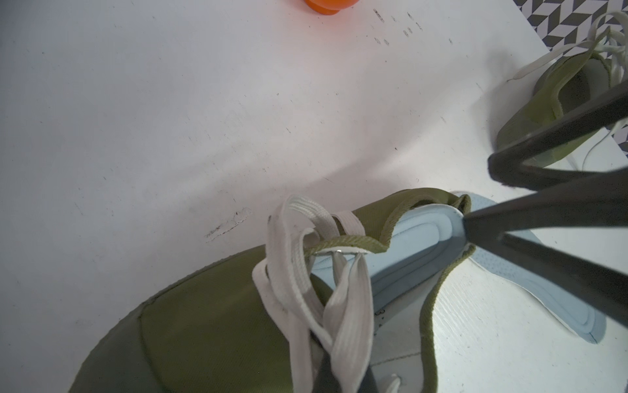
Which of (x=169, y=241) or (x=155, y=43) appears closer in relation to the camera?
(x=169, y=241)

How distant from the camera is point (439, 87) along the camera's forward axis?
0.298 metres

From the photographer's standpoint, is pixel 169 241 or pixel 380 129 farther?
pixel 380 129

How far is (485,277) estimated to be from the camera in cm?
24.7

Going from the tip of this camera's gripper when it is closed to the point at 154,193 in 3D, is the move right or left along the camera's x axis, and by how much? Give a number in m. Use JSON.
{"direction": "left", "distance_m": 0.137}

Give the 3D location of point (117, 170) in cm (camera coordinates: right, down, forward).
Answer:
(-16.3, -2.5, 17.3)

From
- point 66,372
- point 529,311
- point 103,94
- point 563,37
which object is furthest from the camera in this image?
point 563,37

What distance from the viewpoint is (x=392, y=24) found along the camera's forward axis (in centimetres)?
30.3

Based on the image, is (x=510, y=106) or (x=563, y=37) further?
(x=563, y=37)

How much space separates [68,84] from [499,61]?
52.7cm

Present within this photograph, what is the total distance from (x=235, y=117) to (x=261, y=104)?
29 millimetres

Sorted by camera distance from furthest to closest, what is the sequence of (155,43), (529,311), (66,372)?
1. (529,311)
2. (155,43)
3. (66,372)

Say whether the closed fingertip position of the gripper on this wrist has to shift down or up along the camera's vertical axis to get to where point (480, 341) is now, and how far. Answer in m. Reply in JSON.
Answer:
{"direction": "down", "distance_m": 0.082}

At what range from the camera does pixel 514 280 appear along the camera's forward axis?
24.6cm

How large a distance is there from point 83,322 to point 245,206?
0.408ft

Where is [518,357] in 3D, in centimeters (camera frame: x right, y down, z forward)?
(20.7, 15.3, 23.3)

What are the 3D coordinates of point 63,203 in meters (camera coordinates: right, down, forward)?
(-0.189, 0.000, 0.159)

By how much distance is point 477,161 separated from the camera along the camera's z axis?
11.15 inches

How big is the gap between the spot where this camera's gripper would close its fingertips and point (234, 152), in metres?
0.165

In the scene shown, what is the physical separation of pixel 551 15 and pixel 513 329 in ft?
1.578

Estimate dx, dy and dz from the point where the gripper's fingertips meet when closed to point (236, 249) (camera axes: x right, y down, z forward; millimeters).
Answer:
(-73, -15, 88)

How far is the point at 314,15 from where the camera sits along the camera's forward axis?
0.267 meters

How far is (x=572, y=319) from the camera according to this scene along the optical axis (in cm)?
24.9

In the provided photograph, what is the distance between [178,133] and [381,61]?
0.814 ft

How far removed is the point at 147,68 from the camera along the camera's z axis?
198 mm

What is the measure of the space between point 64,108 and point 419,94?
0.352m

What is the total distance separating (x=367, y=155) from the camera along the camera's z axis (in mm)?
242
